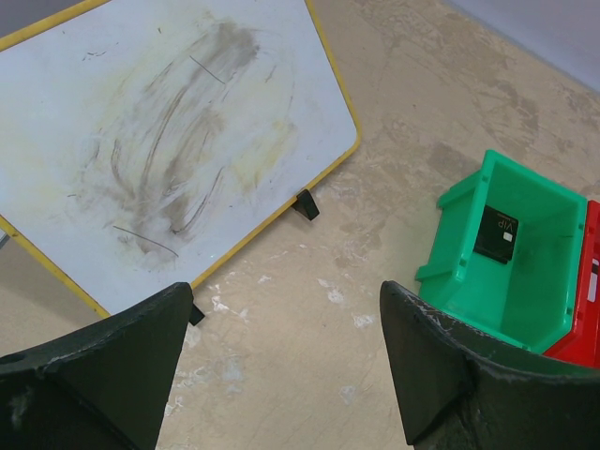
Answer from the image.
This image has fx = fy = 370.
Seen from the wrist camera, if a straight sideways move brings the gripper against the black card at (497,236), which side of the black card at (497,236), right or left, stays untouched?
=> Right
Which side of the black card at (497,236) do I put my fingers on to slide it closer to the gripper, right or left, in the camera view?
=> Right
